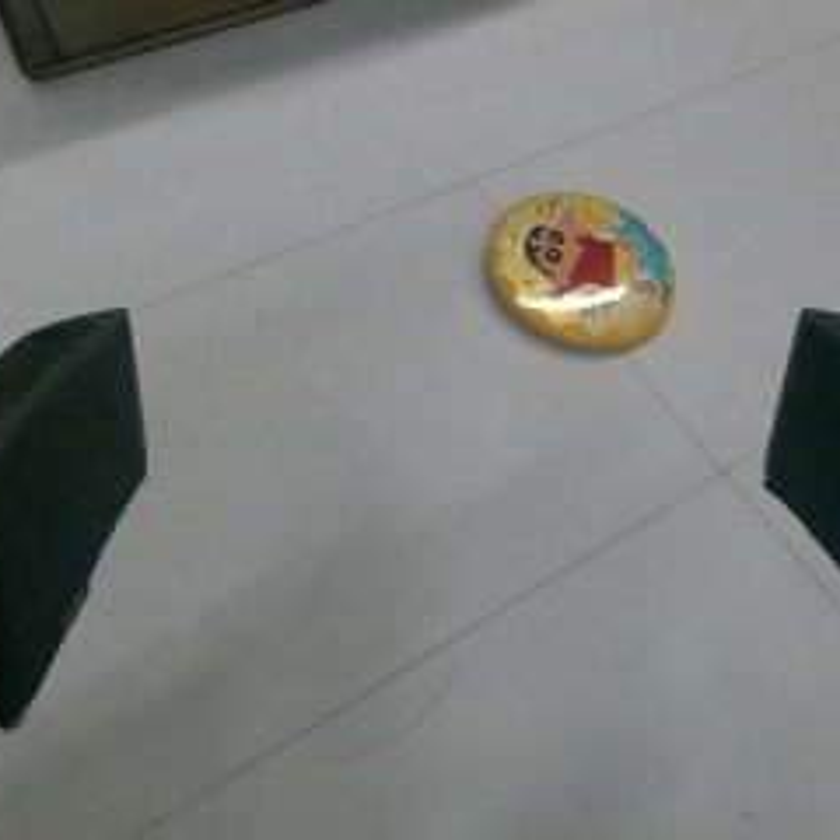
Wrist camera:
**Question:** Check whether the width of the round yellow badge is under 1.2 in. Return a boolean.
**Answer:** false

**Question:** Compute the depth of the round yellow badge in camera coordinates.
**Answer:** approx. 6.6 in

